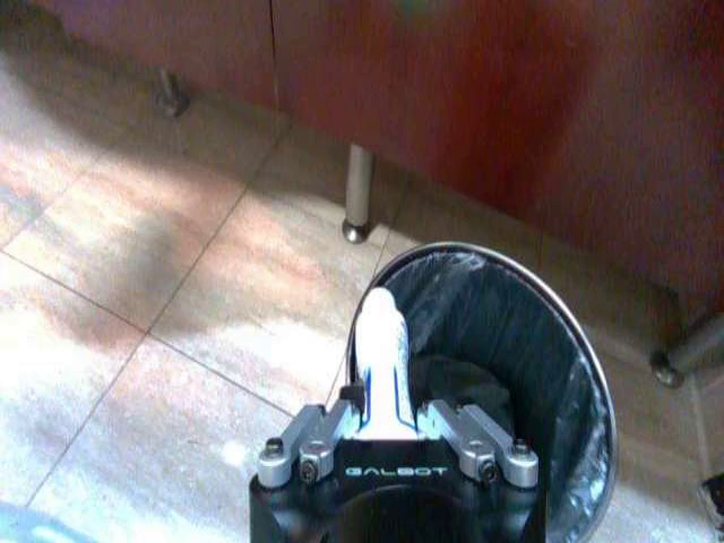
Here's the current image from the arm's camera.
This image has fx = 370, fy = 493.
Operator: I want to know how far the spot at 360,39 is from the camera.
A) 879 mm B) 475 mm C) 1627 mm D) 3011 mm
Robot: B) 475 mm
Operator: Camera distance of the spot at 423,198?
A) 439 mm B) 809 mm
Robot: B) 809 mm
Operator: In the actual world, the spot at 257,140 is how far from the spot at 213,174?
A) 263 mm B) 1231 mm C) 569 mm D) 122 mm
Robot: D) 122 mm
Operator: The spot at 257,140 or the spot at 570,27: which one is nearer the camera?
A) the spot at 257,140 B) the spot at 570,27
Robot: B) the spot at 570,27
